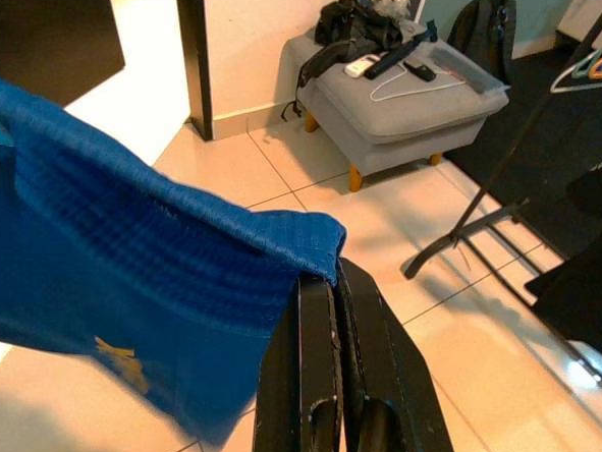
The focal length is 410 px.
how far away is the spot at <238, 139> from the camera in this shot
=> 1327 millimeters
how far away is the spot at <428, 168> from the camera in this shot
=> 1327 millimeters
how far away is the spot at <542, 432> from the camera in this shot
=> 917 millimeters
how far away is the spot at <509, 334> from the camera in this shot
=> 1053 millimeters
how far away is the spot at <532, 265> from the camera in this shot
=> 1045 millimeters
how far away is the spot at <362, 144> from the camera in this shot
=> 1056 millimeters
